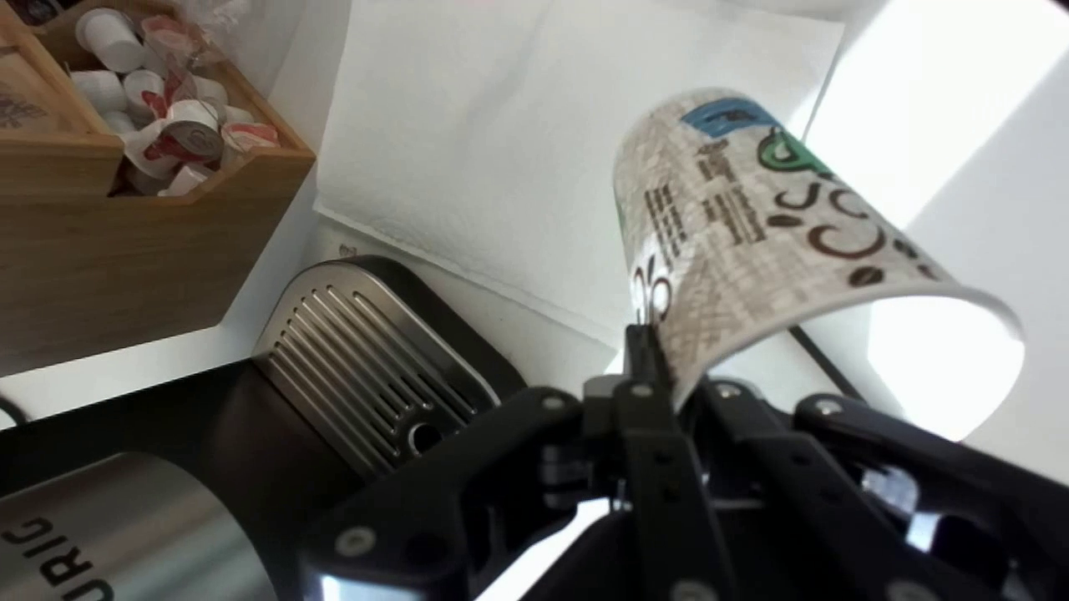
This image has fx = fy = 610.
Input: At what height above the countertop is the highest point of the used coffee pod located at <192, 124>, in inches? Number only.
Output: 2.7
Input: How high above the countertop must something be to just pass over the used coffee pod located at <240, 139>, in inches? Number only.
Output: 2.0
